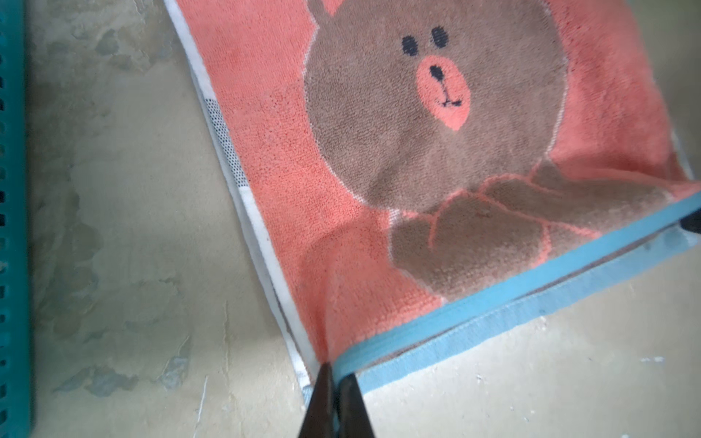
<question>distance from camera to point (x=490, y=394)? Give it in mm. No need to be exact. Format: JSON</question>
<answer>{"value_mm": 144}</answer>
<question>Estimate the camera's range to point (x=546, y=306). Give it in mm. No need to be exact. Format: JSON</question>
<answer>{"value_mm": 147}</answer>
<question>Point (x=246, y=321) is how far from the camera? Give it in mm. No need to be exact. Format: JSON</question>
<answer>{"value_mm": 139}</answer>
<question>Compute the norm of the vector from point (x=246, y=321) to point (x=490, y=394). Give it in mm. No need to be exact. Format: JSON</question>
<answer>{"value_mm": 149}</answer>
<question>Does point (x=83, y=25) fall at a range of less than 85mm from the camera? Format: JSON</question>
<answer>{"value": false}</answer>
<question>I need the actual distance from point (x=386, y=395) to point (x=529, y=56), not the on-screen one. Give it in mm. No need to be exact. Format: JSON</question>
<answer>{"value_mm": 202}</answer>
